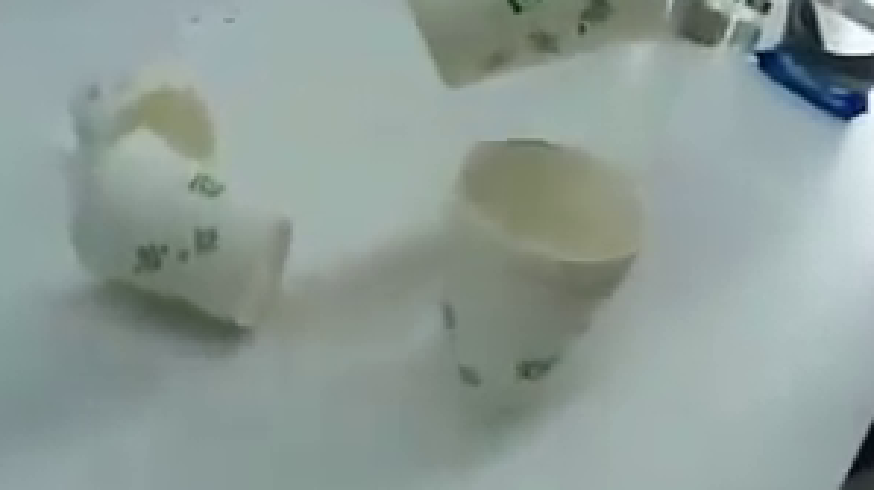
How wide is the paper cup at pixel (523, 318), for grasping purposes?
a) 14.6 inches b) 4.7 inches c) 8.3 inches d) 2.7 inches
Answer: d
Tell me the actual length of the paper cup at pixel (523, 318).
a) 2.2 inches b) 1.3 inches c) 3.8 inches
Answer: c
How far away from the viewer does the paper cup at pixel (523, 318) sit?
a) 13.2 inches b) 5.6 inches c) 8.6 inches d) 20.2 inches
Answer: c
